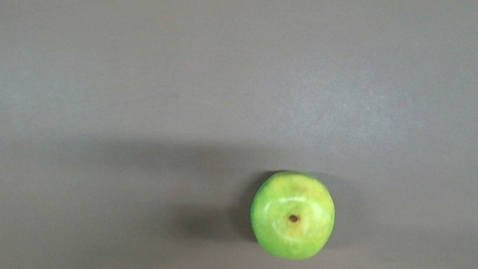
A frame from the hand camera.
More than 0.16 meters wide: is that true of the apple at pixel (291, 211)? no
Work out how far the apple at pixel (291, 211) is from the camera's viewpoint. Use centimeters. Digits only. 28.0
